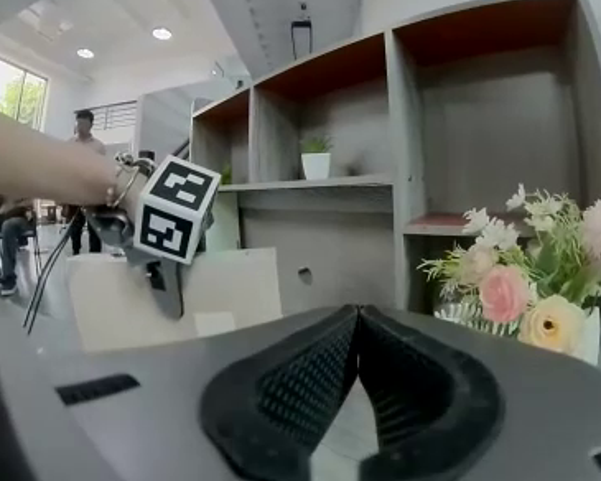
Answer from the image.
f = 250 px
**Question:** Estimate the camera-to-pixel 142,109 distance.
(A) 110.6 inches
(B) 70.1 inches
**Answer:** A

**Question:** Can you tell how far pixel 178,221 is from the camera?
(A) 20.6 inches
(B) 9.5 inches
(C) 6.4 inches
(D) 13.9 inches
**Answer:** B

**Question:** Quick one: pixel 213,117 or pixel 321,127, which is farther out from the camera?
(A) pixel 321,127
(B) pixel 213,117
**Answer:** B

